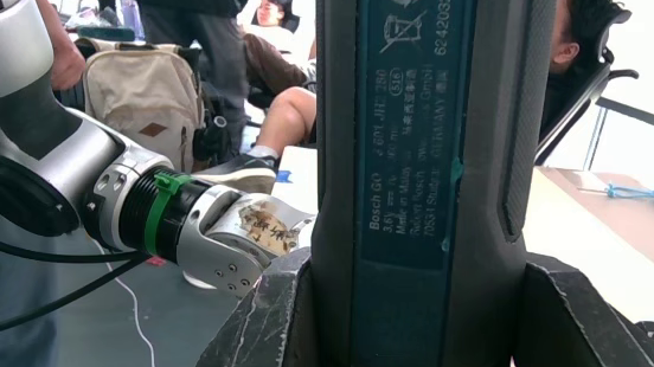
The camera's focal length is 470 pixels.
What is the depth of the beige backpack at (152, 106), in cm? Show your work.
Physical size ≈ 28.2 cm
Endpoints: (86, 101), (202, 110)
Size in the image = √((202 − 86)² + (110 − 101)²) = 116 px
Distance from the camera = focal length × physical size ÷ size in the image = 470 × 28.2 ÷ 116 = 114.3 cm
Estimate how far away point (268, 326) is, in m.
0.07
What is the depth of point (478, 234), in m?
0.07
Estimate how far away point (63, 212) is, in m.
0.26
